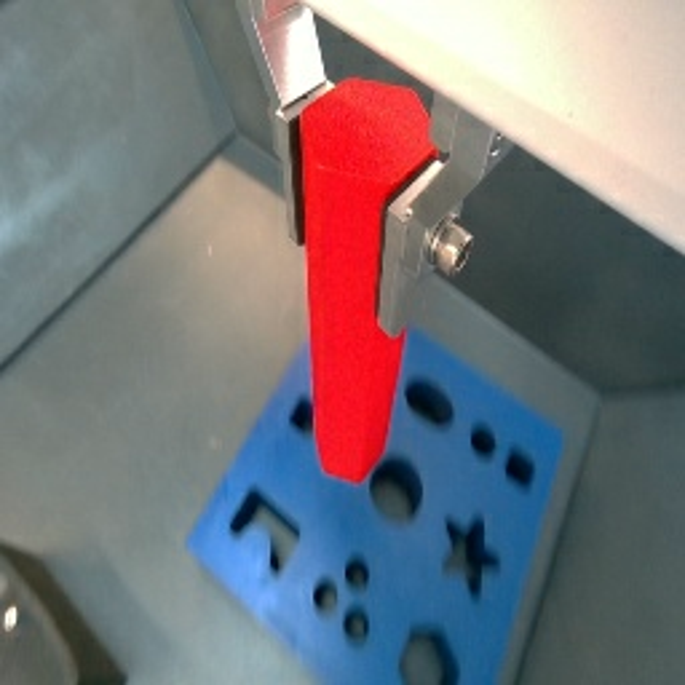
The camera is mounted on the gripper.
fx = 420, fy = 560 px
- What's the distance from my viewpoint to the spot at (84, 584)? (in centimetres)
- 35.2 cm.
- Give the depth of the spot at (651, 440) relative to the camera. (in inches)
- 14.2 in.
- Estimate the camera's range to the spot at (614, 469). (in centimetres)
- 36.8 cm.
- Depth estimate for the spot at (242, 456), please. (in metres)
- 0.345 m.
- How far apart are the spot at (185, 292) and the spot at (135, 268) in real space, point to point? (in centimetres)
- 6.9 cm.
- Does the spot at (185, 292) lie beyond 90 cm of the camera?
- No.
